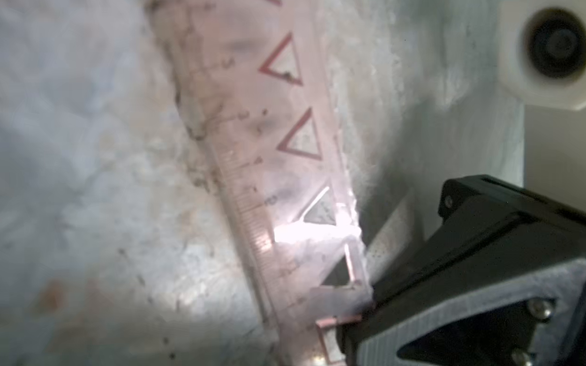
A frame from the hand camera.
> How far back from the lens is the spot at pixel (269, 218)? In millimeters, please. Format: JSON
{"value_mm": 89}
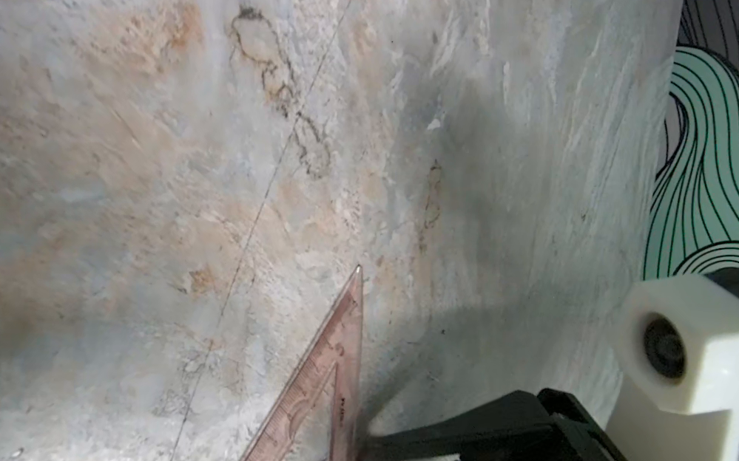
> How far back from the lens is the spot at pixel (720, 187)? In millimeters, please. Format: JSON
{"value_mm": 708}
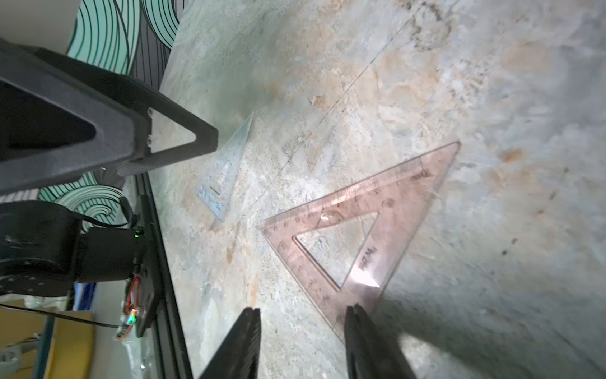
> How far back from the lens is the spot at pixel (344, 195)? In millimeters, please. Format: JSON
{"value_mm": 112}
